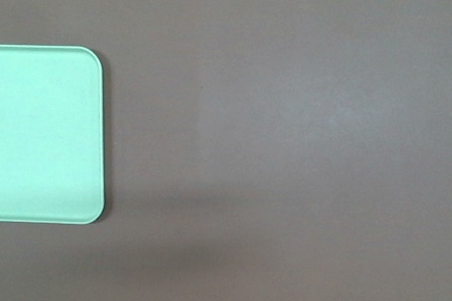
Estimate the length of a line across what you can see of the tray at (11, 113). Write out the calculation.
Real size ≈ 26.7 cm
Opposite edges: (10, 46), (10, 221)
Apparent size = 221 - 46 = 175 px
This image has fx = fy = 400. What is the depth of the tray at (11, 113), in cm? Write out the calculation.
Depth = focal length × real size / apparent size = 400 × 26.7 / 175 = 61.0 cm
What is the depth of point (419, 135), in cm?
58.6
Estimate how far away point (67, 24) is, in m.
0.579
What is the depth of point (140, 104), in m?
0.592
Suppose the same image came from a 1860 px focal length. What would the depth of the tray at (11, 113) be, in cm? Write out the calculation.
Depth = focal length × real size / apparent size = 1860 × 26.7 / 175 = 283.8 cm
